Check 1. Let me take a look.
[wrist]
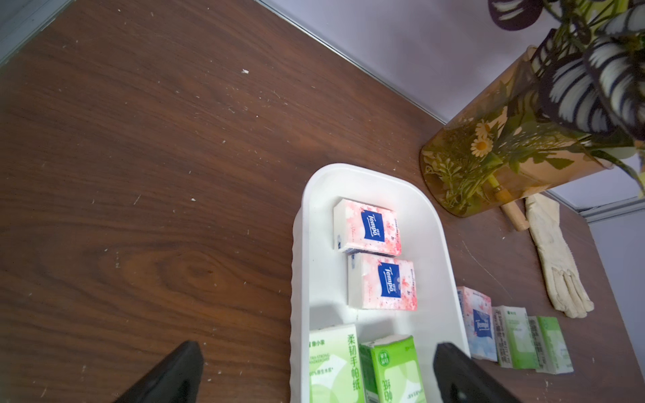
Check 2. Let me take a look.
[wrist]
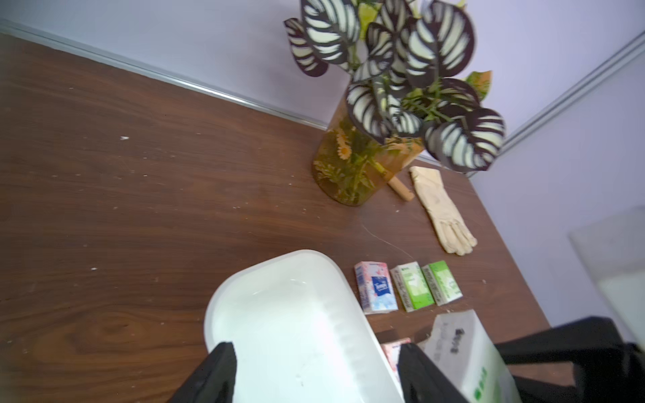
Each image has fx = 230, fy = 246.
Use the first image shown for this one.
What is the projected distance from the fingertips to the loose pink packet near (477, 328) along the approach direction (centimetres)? 13.0
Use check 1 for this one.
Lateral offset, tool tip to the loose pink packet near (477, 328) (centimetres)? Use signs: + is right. 19.2
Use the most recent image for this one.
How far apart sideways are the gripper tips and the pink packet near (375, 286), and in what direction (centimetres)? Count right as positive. 8.3
